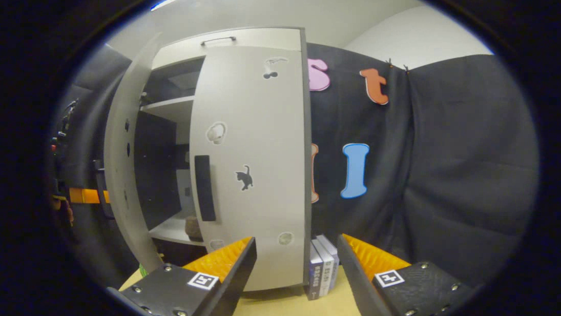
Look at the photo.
If I'm looking through this camera, how far away is the surface at 217,64 in mm? -> Approximately 347 mm.
Depth estimate for the surface at 270,193, please. (Unit: mm) -> Approximately 359 mm.
Depth to the surface at 421,220, please. (Unit: mm) -> Approximately 599 mm.
Depth-wise, which is further back, the surface at 247,211 or the surface at 410,254? -> The surface at 410,254.
The surface at 345,170 — depth in mm? -> Approximately 746 mm.
